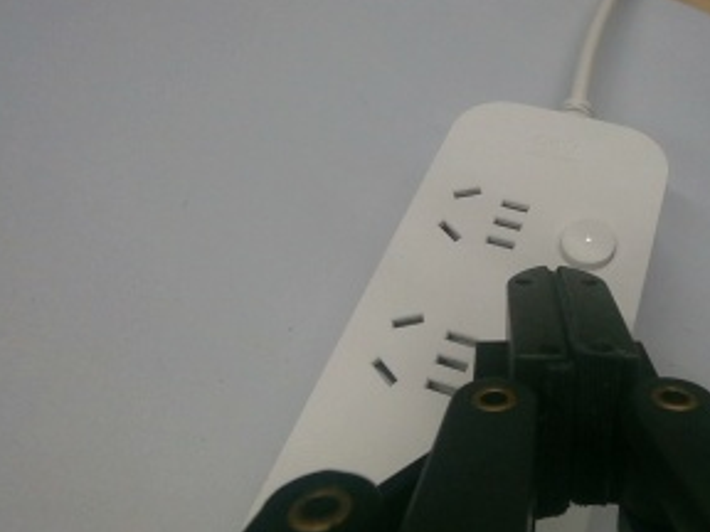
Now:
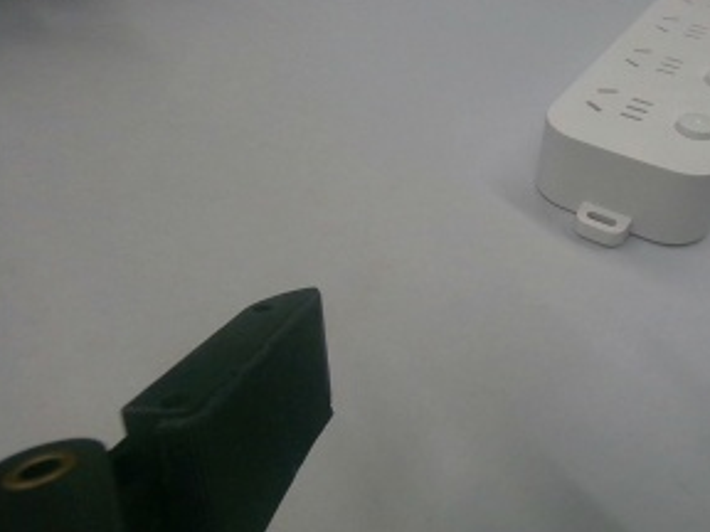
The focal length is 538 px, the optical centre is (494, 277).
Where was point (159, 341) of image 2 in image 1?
out of view
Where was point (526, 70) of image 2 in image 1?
[195, 397]
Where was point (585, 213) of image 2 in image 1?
out of view
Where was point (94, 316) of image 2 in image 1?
out of view
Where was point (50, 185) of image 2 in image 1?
out of view
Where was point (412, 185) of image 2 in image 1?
out of view
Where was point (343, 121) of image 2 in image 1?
out of view
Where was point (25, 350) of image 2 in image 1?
out of view
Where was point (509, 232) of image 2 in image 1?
out of view
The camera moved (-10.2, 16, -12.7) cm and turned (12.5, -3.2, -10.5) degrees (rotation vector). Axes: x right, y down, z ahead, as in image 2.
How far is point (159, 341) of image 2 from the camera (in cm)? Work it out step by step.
Match in image 1: out of view, so can't triangulate
Estimated depth ~ 15.3 cm
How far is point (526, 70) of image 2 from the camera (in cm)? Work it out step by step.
Match in image 1: (195, 397)
Lens distortion: small
Corrected for the turn = (195, 397) rotated by (-12.5, 3.2, 10.5) degrees = (188, 464)
Parallax in y = 464 - 70 = 394 px
Pixels from centre = 464 - 277 = 187 px
Depth = (focal length * move down - pixels from centre * move ahead) / parallax = (538 * 16 - 187 * (-12.7)) / 394 = (8608 - (-2374.9)) / 394 = 10982.9 / 394 = 27.9 cm
